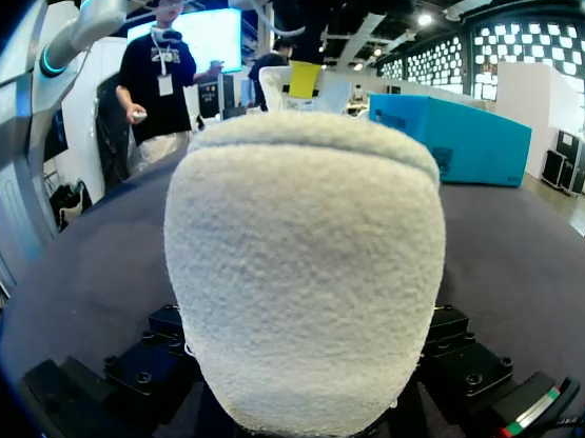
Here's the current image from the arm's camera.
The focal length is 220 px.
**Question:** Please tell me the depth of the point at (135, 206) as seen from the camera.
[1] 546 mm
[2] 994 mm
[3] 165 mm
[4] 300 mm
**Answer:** 4

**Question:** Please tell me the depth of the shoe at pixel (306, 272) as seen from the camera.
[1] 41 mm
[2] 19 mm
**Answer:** 1

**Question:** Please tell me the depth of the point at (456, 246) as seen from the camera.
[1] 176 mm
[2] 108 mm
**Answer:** 1

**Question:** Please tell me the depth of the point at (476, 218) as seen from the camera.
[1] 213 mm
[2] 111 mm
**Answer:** 1

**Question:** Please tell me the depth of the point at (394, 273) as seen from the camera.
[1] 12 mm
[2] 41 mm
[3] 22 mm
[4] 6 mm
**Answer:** 2

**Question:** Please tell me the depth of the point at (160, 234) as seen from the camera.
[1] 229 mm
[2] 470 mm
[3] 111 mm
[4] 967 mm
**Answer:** 1

